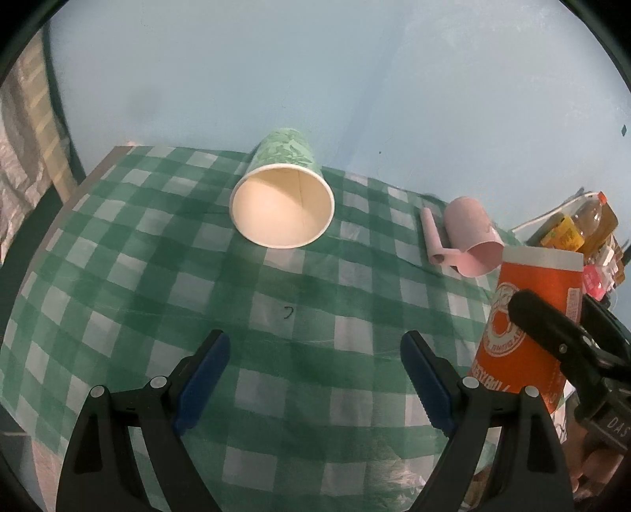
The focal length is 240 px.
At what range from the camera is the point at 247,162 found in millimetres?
293

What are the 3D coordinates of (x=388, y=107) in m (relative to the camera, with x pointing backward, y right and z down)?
(-0.250, 0.095, -0.202)

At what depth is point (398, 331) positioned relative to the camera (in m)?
0.211

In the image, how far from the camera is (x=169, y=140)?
27.7 centimetres

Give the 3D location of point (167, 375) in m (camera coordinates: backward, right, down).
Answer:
(-0.138, -0.105, 0.079)

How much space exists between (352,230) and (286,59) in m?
0.221

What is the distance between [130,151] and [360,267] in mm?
360

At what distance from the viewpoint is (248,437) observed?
0.132 metres

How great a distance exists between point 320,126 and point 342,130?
0.098ft

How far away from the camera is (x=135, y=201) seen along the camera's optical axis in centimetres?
21.0

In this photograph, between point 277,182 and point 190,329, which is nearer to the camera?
point 190,329

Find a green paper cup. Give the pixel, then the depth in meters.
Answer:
(282, 196), 0.249 meters

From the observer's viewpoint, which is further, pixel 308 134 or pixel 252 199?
pixel 308 134

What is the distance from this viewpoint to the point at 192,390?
68 millimetres

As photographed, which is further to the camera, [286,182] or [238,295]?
[286,182]

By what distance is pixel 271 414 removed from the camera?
0.479 feet

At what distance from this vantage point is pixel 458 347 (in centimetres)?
21.9

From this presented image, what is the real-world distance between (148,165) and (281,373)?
0.299 metres
